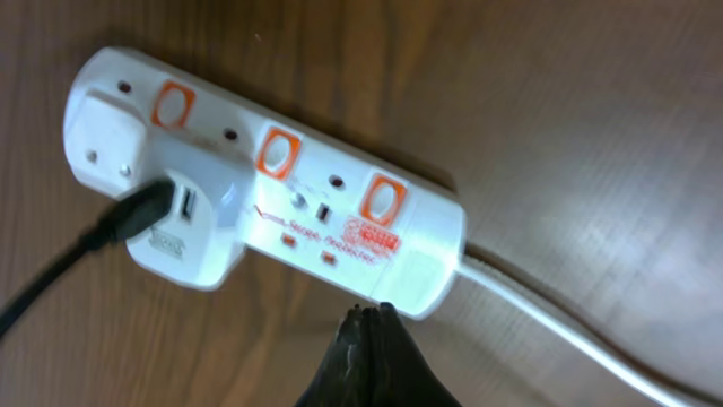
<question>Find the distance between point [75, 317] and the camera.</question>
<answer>10.5 in</answer>
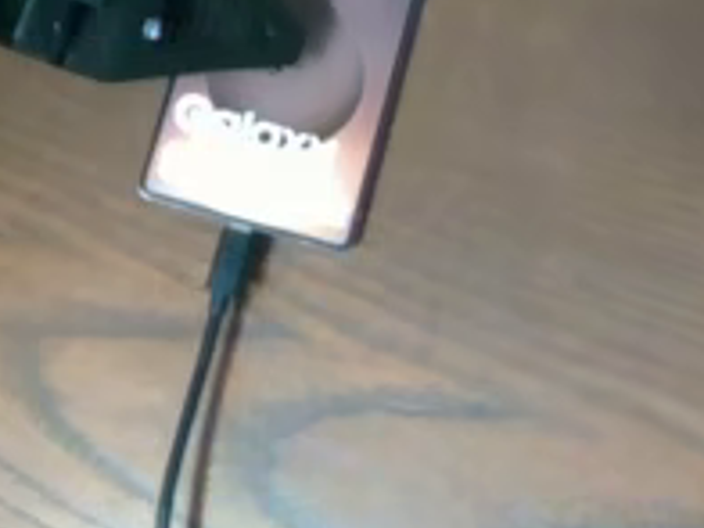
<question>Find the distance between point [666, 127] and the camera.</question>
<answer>15.9 in</answer>
